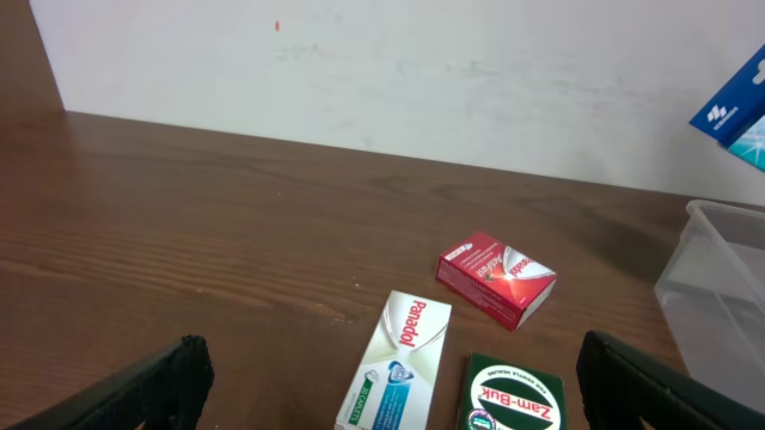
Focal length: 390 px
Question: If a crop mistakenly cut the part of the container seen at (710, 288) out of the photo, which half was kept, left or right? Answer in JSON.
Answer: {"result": "left"}

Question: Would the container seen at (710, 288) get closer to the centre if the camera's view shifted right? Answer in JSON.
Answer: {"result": "yes"}

